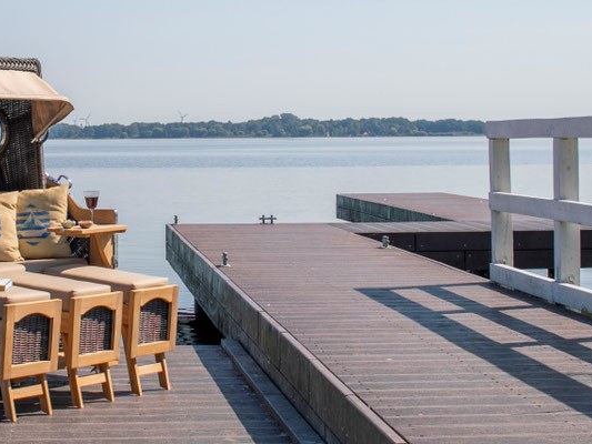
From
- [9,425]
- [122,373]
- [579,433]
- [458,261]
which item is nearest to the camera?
[579,433]

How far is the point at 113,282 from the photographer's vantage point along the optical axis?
17.3ft

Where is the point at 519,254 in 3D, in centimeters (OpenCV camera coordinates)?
(202, 30, 1111)

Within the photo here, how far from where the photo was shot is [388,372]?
476 centimetres

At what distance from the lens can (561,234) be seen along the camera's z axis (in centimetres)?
672

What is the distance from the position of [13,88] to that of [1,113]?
0.72 meters

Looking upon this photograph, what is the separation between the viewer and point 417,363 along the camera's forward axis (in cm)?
495

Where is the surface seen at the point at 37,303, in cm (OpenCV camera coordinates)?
(-103, 33, 467)

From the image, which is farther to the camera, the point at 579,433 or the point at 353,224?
the point at 353,224

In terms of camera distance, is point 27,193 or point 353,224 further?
point 353,224

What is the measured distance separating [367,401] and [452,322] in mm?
1857

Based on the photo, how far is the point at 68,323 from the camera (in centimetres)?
487

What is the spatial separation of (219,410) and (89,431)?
0.63 meters

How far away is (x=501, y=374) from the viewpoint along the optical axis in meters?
4.74

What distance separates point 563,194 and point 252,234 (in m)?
4.84

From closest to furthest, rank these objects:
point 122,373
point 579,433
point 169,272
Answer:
point 579,433, point 122,373, point 169,272

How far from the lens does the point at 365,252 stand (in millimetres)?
9583

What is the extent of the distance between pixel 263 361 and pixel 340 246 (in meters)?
4.35

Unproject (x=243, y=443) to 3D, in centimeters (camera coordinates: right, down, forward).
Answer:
(-20, 84, 452)

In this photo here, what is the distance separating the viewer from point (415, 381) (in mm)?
4603

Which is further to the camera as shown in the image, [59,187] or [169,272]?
[169,272]

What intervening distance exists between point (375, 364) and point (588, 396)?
0.90m

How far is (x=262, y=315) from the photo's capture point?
5905mm
